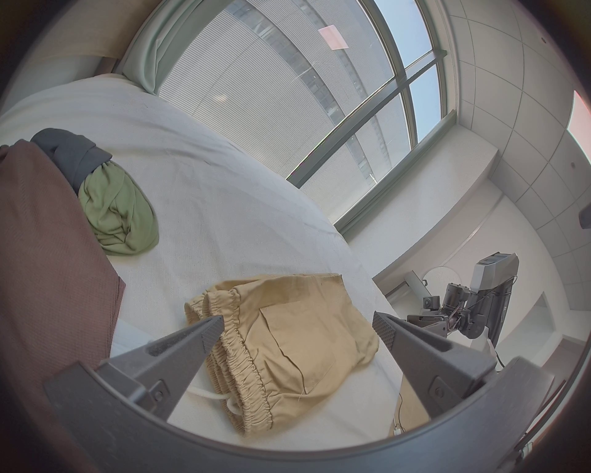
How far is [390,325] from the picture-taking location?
0.236ft

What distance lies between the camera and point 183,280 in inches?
6.90

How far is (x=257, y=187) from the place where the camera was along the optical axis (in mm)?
636

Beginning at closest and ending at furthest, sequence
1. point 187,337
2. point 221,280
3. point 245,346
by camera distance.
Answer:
point 187,337
point 245,346
point 221,280

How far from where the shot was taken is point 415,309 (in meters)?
1.980

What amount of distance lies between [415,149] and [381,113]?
845 mm

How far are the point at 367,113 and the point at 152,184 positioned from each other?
1.656m

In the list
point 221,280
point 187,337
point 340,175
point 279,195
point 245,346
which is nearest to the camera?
point 187,337

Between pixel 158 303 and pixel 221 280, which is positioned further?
pixel 221 280

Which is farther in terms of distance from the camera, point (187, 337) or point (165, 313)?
point (165, 313)

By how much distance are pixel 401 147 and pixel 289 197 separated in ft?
6.189

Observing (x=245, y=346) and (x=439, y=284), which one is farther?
(x=439, y=284)

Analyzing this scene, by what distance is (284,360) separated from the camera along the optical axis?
150 millimetres

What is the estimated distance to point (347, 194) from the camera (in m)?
1.928

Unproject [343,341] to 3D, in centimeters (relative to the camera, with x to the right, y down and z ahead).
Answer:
(10.2, 22.0, 29.3)

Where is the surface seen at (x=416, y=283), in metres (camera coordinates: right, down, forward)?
(1.674, 0.638, 1.834)

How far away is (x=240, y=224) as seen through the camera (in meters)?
0.355

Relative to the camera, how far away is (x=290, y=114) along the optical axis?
3.501 ft

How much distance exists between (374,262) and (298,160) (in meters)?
1.547

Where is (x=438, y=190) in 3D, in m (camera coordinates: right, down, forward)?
(1.834, -0.601, 1.567)

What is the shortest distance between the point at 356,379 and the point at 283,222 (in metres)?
0.505

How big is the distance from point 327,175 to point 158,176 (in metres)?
1.579

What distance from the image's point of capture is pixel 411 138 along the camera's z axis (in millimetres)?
1654
